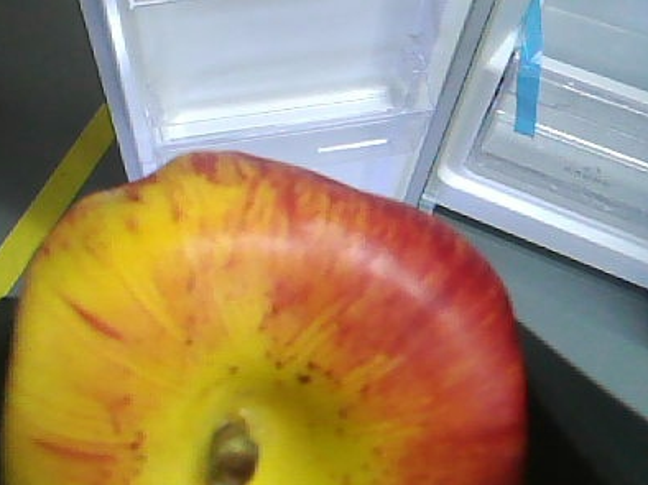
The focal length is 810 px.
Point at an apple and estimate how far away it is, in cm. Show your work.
Position in the image: (267, 378)
Opposite edges: (10, 364), (522, 364)
Apparent size = 522 − 10 = 512 px
Real size ≈ 6.0 cm
Depth = focal length × real size / apparent size = 810 × 6.0 / 512 = 9.5 cm
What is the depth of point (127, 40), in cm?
70.9
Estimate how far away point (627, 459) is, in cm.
7.8
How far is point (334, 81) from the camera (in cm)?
85.3
